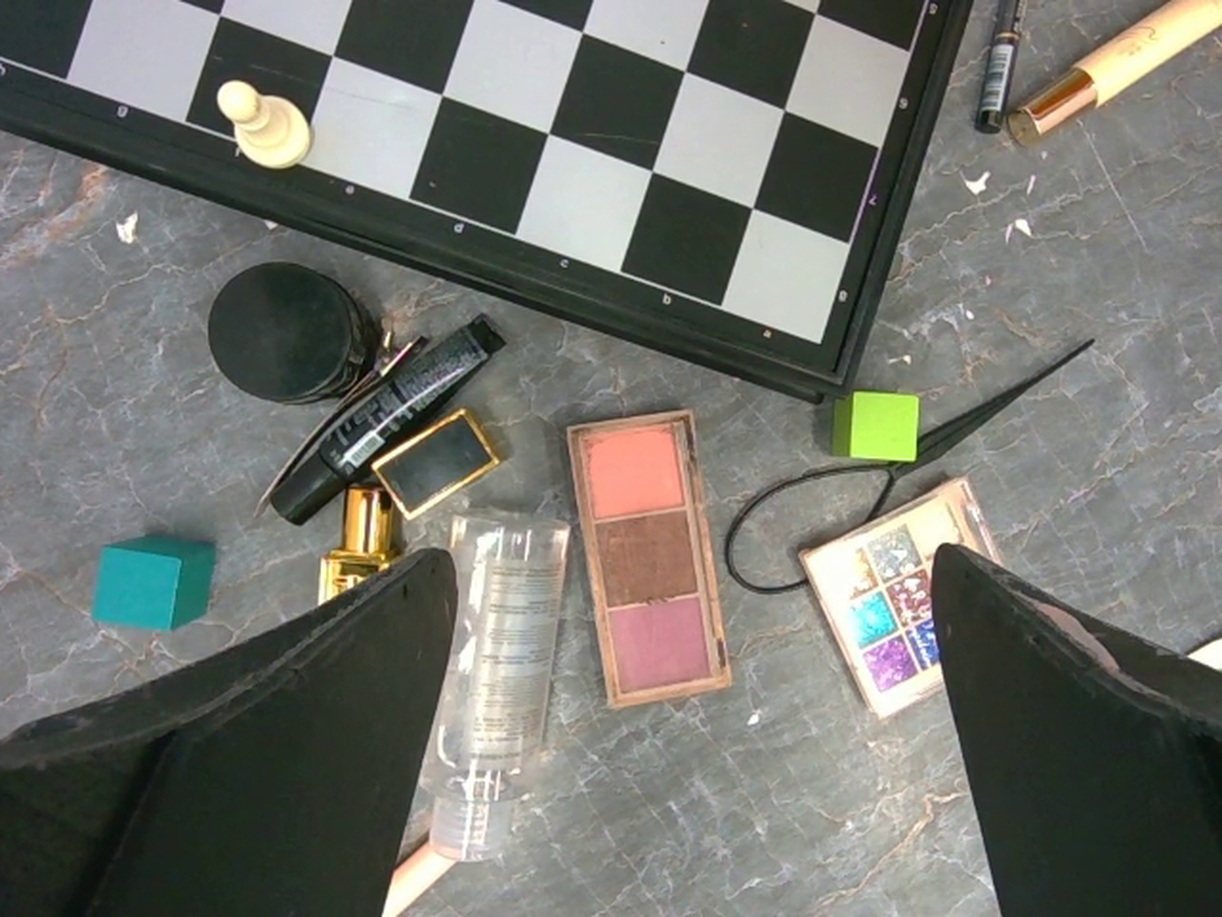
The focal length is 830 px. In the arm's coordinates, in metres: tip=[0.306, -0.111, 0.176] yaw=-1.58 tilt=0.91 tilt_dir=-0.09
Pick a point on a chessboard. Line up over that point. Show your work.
Chessboard: at (510, 134)
Where the gripper would land: (648, 521)
Error right in the image ≈ -0.046 m
Error up in the image ≈ 0.128 m
Image right, in the arm's axes = (cos(yaw), sin(yaw)) = (cos(-1.58), sin(-1.58)) = (-0.009, -1.000)
Image up, in the arm's axes = (-sin(yaw), cos(yaw)) = (1.000, -0.009)
Move = error right × image right + error up × image up = -0.046 × (-0.009, -1.000) + 0.128 × (1.000, -0.009) = (0.128, 0.045) m
Target = tip + move = (0.306, -0.111) + (0.128, 0.045) = (0.434, -0.066) m
Length of the move = √(0.128² + 0.045²) = 0.136 m
Lined up before moving (within 0.02 m)? 0.136 ≥ 0.02, so no
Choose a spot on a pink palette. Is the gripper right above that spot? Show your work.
Pink palette: at (648, 554)
Where the gripper would land: (648, 521)
Error right in the image ≈ -0.001 m
Error up in the image ≈ -0.012 m
Image right, in the arm's axes = (cos(yaw), sin(yaw)) = (cos(-1.58), sin(-1.58)) = (-0.009, -1.000)
Image up, in the arm's axes = (-sin(yaw), cos(yaw)) = (1.000, -0.009)
Move = error right × image right + error up × image up = -0.001 × (-0.009, -1.000) + (-0.012) × (1.000, -0.009) = (-0.012, 0.001) m
Target = tip + move = (0.306, -0.111) + (-0.012, 0.001) = (0.294, -0.110) m
Length of the move = √((-0.012)² + 0.001²) = 0.012 m
Lined up (within 0.02 m)? 0.012 < 0.02, so yes
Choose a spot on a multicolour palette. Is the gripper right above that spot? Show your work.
Multicolour palette: at (890, 595)
Where the gripper would land: (648, 521)
Error right in the image ≈ 0.093 m
Error up in the image ≈ -0.030 m
Image right, in the arm's axes = (cos(yaw), sin(yaw)) = (cos(-1.58), sin(-1.58)) = (-0.009, -1.000)
Image up, in the arm's axes = (-sin(yaw), cos(yaw)) = (1.000, -0.009)
Move = error right × image right + error up × image up = 0.093 × (-0.009, -1.000) + (-0.030) × (1.000, -0.009) = (-0.031, -0.093) m
Target = tip + move = (0.306, -0.111) + (-0.031, -0.093) = (0.275, -0.204) m
Length of the move = √((-0.031)² + (-0.093)²) = 0.098 m
Lined up (within 0.02 m)? 0.098 ≥ 0.02, so no
